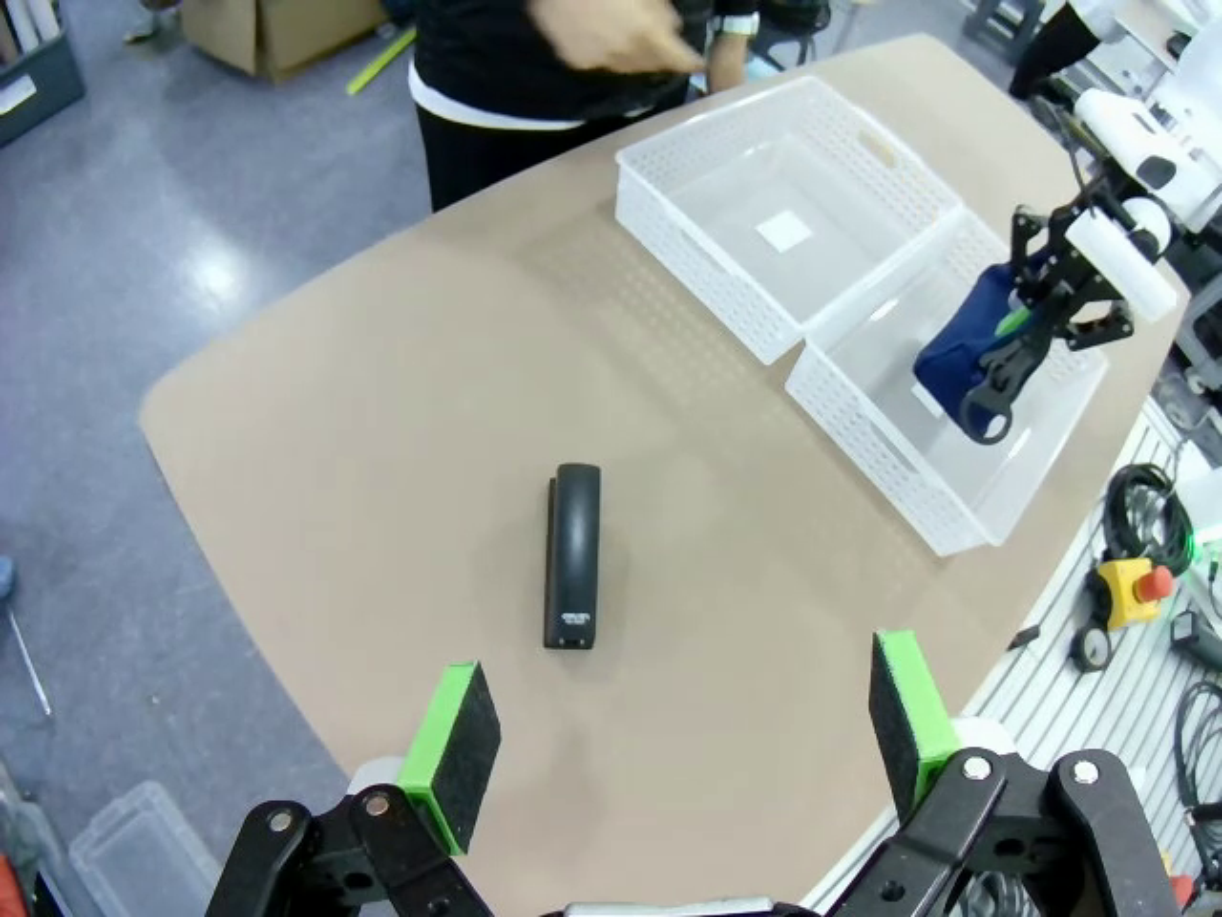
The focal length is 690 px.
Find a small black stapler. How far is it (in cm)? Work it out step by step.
Pixel: (573, 558)
Edges: (569, 649), (575, 464)
Apparent size = sqrt((575 - 569)^2 + (649 - 464)^2) = 185 px
True size: about 11.6 cm
Distance from the camera = focal length * true size / apparent size = 690 * 11.6 / 185 = 43.3 cm
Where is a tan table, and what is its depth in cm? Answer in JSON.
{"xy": [344, 442], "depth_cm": 47.5}
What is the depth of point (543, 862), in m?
0.390
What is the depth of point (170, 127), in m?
1.712
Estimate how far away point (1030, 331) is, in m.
0.421
